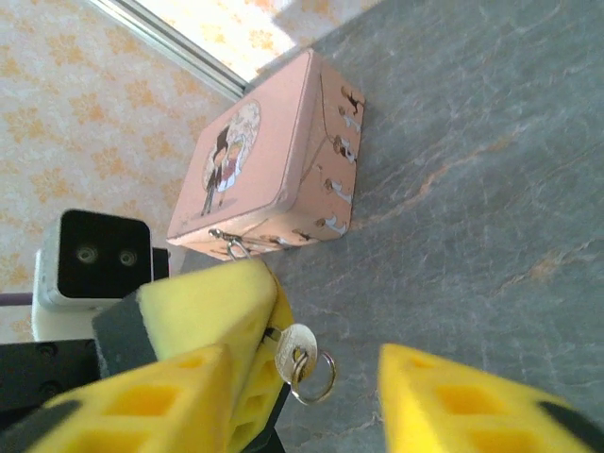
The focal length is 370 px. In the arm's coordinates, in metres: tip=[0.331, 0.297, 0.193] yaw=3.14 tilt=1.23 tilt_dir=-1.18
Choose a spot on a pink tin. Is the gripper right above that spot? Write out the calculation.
Pink tin: pixel (269, 179)
Spot straight below the gripper: (553, 420)
Offset right in the image ≈ -0.132 m
Offset up in the image ≈ 0.196 m
Image right, in the arm's axes = (cos(yaw), sin(yaw)) = (cos(3.14), sin(3.14)) = (-1.000, 0.002)
Image up, in the arm's axes = (-sin(yaw), cos(yaw)) = (-0.002, -1.000)
Move = offset right · image right + offset up · image up = -0.132 · (-1.000, 0.002) + 0.196 · (-0.002, -1.000) = (0.132, -0.196) m
Goal = tip + move = (0.331, 0.297) + (0.132, -0.196) = (0.463, 0.101) m
Distance to move = √(0.132² + (-0.196)²) = 0.236 m
Lined up (within 0.02 m)? 0.236 ≥ 0.02, so no
